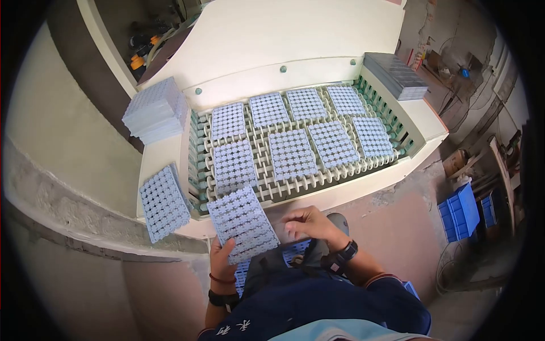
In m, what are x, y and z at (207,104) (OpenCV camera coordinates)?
(-0.215, -0.217, 0.574)

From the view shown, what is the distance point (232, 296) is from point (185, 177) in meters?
0.323

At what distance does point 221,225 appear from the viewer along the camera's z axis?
0.376 m

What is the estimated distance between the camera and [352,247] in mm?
333

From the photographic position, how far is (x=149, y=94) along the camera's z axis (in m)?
0.371

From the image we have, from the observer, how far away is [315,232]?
1.108ft

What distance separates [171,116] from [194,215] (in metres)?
0.270

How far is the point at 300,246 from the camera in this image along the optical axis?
3.846 feet

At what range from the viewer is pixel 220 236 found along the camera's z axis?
1.195ft

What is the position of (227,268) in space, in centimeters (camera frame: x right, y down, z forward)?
(-9.0, 23.5, 33.8)

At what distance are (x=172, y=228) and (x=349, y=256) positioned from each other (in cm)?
40.0

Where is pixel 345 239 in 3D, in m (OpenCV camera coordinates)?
(0.175, 0.168, 0.338)

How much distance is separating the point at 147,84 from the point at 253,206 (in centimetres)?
53.1

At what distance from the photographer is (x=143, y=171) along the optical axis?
41.3 cm

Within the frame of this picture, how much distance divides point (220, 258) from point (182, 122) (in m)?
0.371

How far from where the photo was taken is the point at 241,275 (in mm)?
387

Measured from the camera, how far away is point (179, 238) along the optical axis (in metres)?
0.909

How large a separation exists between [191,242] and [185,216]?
930mm
